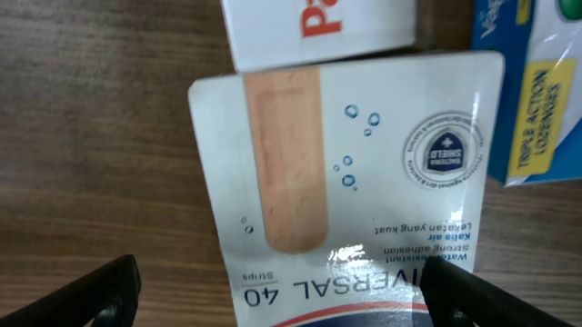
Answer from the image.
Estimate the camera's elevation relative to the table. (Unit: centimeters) 11.2 cm
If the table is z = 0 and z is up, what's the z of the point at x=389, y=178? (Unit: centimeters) 3.3 cm
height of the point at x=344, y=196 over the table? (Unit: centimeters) 3.3 cm
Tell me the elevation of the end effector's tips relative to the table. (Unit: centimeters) 3.3 cm
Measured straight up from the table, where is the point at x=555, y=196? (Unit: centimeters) 0.0 cm
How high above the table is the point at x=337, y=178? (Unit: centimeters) 3.3 cm
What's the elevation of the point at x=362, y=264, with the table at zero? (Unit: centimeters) 3.4 cm
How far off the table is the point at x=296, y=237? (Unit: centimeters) 3.3 cm
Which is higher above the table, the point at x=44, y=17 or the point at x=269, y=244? the point at x=269, y=244
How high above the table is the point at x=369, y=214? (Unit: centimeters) 3.3 cm
